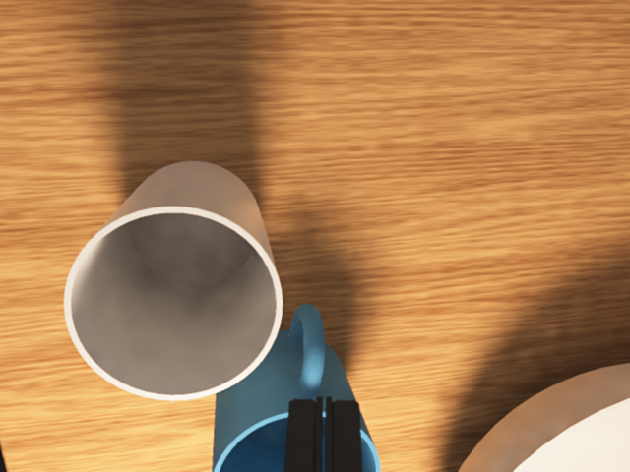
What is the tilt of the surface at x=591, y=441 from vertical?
90°
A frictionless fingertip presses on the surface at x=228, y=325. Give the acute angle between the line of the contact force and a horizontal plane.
1°
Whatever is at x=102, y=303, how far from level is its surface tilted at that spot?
89°
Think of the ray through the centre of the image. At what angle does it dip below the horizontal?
71°
